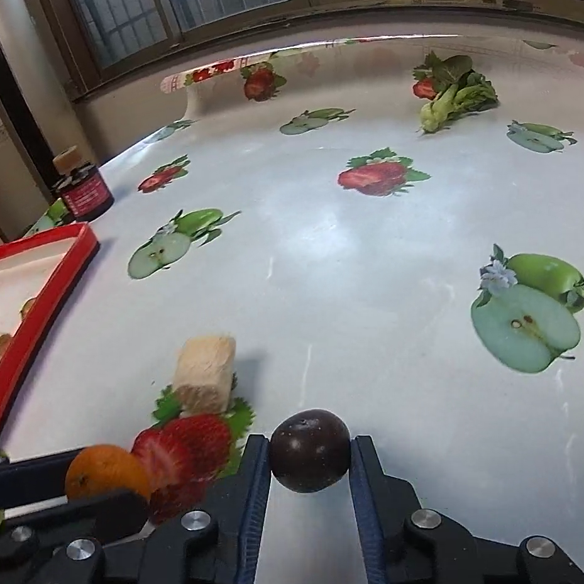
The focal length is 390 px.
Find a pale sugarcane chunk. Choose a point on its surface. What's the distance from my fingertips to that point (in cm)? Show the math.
Where the fingertips would meet: pixel (310, 453), depth ~ 12.9 cm
Pale sugarcane chunk: pixel (203, 375), depth ~ 16.3 cm
Forward = object depth - fingertip depth = 16.3 - 12.9 = 3.4 cm
Right of the fingertips ~ -4.6 cm
Down from the fingertips ~ -2.4 cm
Total distance = sqrt(forward**2 + right**2 + down**2) = sqrt(3.4**2 + (-4.6)**2 + (-2.4)**2) = 6.2 cm
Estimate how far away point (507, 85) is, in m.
0.356
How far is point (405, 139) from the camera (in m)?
0.332
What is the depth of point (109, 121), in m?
1.590
